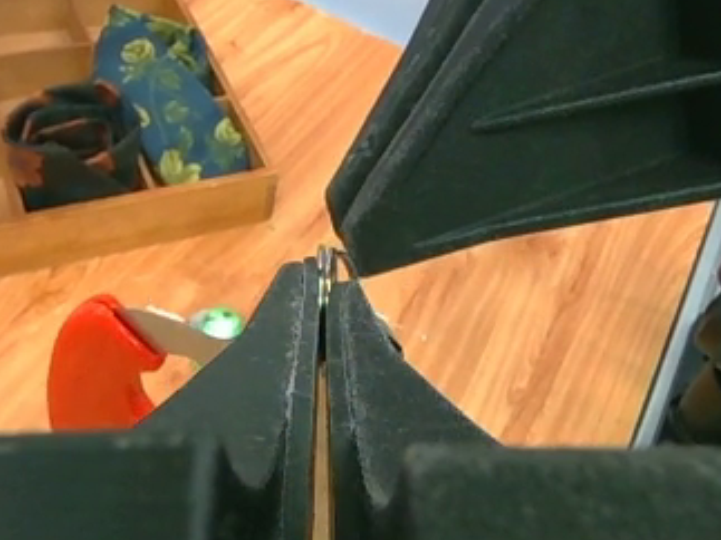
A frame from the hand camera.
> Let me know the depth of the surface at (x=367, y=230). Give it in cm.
17
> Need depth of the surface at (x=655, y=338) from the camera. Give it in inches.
25
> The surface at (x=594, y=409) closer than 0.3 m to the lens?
nope
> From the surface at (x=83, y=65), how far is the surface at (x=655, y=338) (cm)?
48
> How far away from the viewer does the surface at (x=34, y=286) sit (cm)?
56
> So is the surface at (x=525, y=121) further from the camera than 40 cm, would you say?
nope
